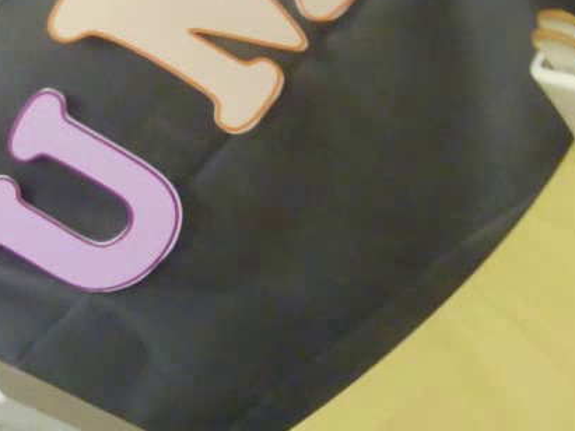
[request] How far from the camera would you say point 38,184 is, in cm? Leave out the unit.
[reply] 55.8
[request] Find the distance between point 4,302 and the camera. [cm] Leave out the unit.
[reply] 59.3
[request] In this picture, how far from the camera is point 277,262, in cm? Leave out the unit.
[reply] 63.1
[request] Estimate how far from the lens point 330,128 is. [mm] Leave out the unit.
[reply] 591
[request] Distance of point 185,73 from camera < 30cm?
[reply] nope
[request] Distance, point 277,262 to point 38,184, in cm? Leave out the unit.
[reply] 35.8
